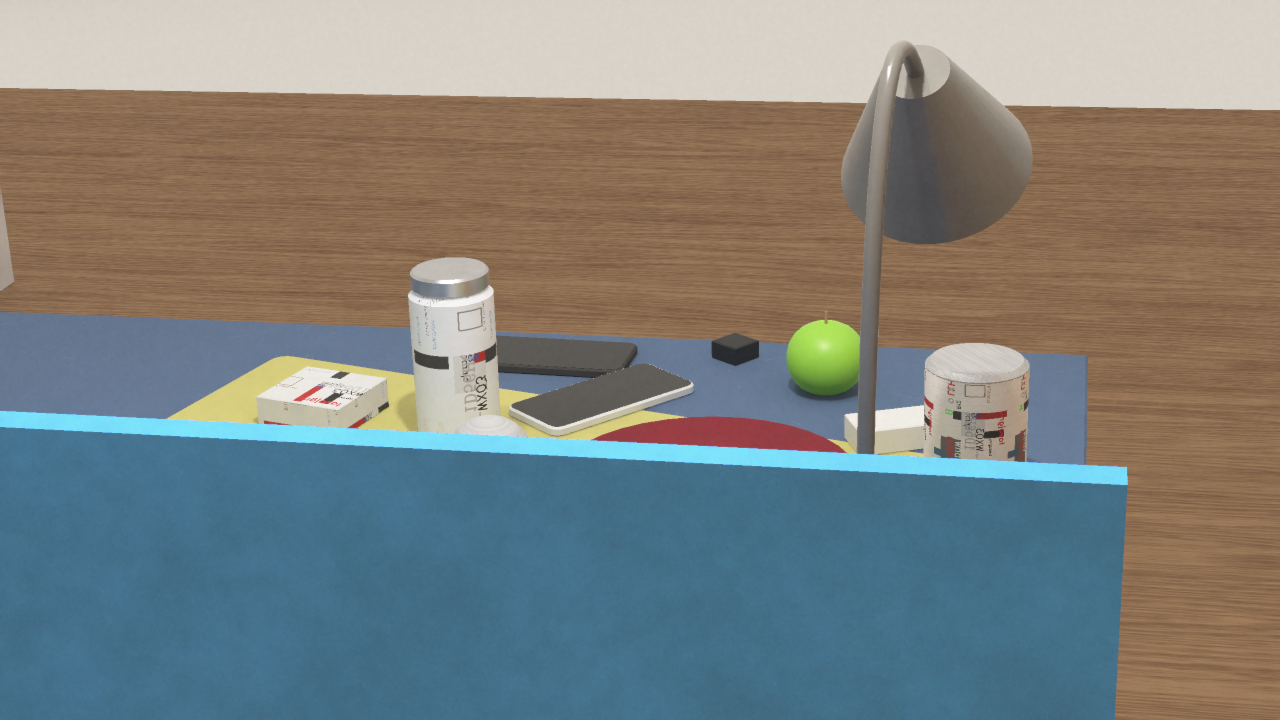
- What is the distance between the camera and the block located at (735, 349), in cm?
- 182 cm
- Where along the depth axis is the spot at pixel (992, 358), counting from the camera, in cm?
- 151 cm
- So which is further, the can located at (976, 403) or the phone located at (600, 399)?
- the phone
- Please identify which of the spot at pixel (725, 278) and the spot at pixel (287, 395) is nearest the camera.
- the spot at pixel (287, 395)
